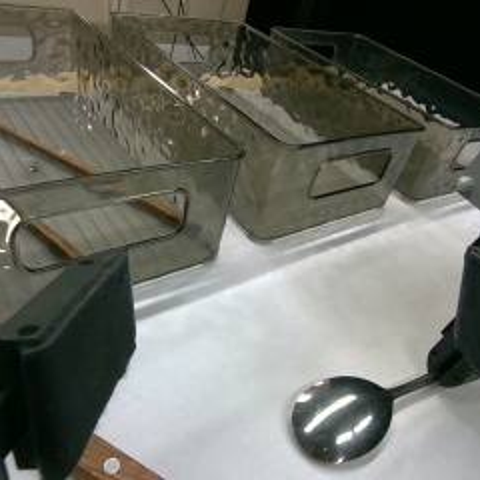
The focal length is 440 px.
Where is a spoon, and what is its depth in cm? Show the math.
Location: (343, 407)
Opposite edges: (365, 381), (368, 451)
Size in the image = √((368 − 365)² + (451 − 381)²) = 70 px
Actual size ≈ 3.3 cm
Depth = focal length × actual size ÷ size in the image = 440 × 3.3 ÷ 70 = 20.7 cm
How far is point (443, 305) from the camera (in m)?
0.298
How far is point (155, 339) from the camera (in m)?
0.221
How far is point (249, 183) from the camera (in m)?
0.288
